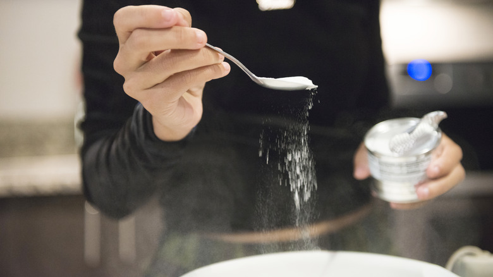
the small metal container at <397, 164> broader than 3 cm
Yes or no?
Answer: yes
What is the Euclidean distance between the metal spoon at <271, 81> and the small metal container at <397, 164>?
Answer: 12.4 cm
